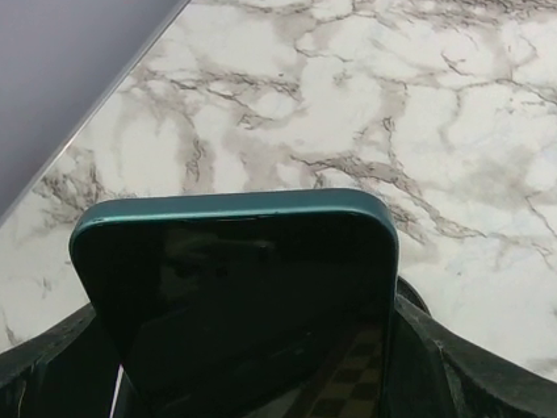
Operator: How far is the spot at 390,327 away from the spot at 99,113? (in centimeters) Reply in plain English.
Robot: The distance separating the spot at 390,327 and the spot at 99,113 is roughly 44cm.
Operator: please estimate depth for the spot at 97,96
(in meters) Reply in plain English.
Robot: The distance from the camera to the spot at 97,96 is 0.55m.
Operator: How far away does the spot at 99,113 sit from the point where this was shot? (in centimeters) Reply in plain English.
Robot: The spot at 99,113 is at a depth of 50cm.
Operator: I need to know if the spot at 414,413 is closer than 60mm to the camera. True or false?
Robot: False
